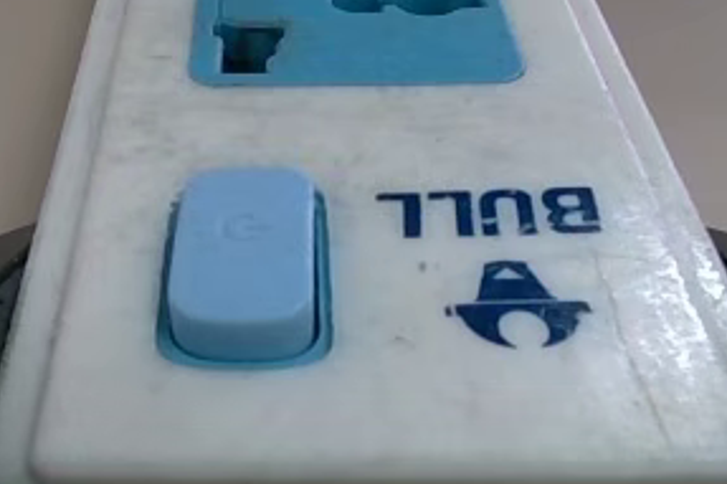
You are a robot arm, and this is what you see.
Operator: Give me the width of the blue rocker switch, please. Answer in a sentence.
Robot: Measured across, the blue rocker switch comes to 1.1 centimetres.
